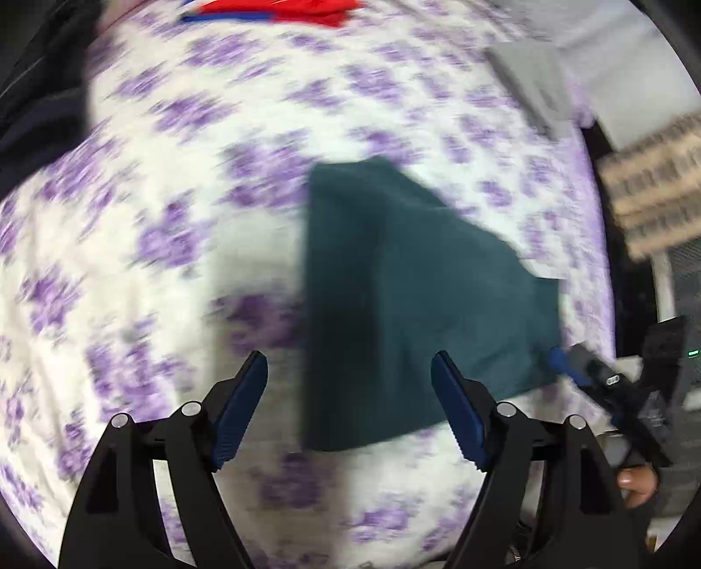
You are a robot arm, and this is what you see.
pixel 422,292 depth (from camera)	19.2 cm
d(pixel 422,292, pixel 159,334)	17.6 cm
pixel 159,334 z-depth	12.4 cm
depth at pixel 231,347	14.0 cm
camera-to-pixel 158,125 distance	13.9 cm
